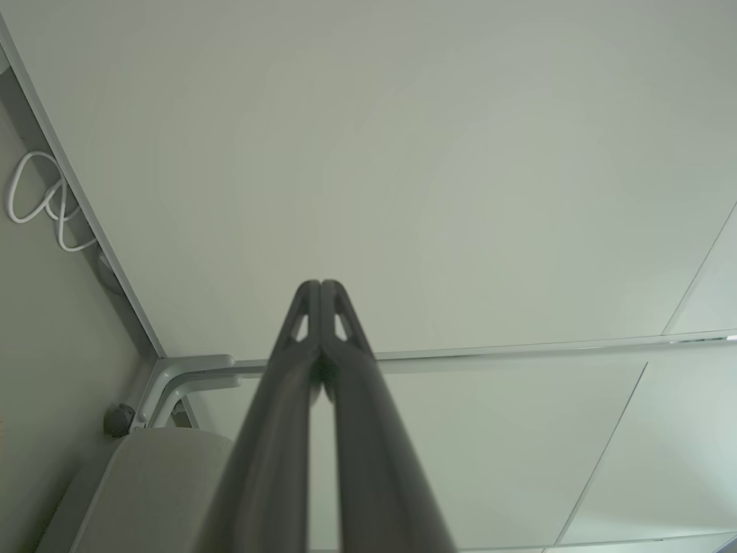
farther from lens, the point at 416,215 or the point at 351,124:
the point at 416,215
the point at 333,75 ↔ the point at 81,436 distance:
0.80m
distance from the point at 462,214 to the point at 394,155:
0.17m
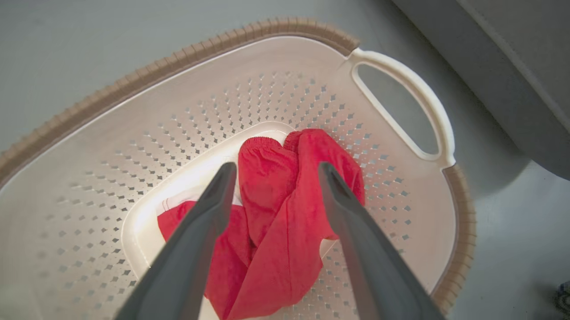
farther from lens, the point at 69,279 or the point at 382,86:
the point at 382,86
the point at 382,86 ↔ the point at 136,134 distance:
0.36m
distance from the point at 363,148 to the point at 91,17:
0.43m
